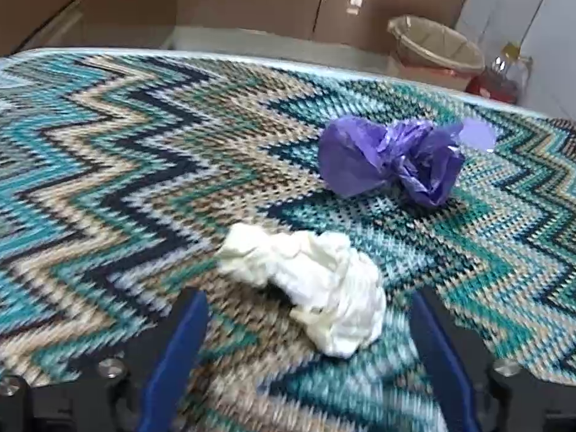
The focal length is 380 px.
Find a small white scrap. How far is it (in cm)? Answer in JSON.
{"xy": [333, 285], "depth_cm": 14.1}
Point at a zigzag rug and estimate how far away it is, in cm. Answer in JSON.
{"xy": [74, 188], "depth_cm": 17.3}
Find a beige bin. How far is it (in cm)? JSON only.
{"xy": [438, 41], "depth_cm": 101.7}
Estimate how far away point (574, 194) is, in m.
0.26
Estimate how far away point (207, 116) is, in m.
0.23
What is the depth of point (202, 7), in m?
1.05
